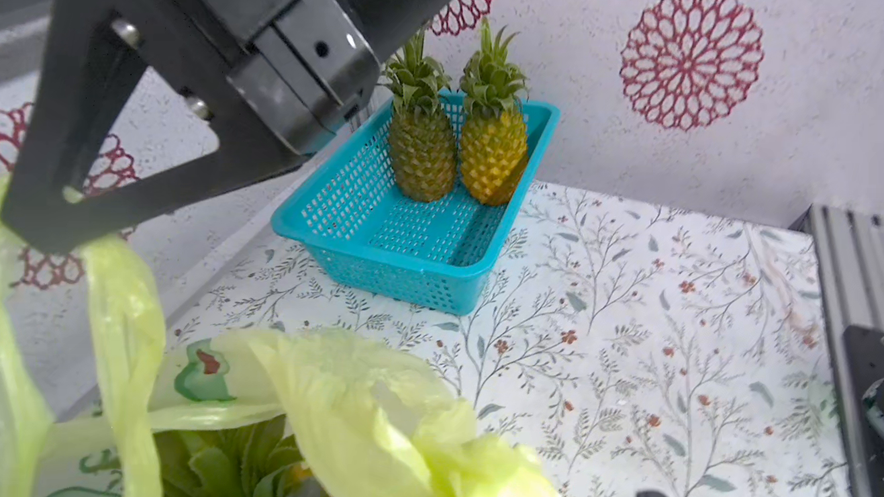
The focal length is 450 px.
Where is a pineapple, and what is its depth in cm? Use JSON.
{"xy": [494, 132], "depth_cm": 58.0}
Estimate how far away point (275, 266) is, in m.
0.599
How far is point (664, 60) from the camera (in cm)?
59.8
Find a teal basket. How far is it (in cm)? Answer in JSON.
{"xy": [405, 236], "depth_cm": 62.6}
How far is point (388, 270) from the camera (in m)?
0.483
